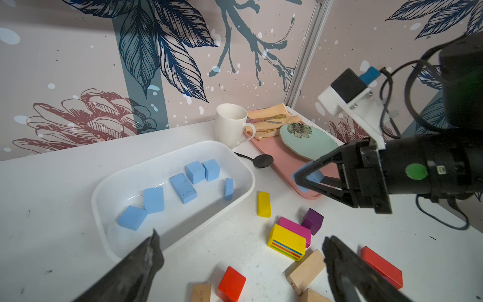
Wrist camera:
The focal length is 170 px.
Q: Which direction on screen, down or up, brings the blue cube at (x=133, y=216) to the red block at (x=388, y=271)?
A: Down
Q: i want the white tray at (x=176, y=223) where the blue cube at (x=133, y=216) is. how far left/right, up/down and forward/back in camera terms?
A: Left by 6.5 centimeters; up by 2.0 centimeters; back by 2.0 centimeters
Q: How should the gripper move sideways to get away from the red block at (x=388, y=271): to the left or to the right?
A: Left
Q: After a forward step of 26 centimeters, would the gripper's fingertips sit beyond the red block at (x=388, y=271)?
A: Yes
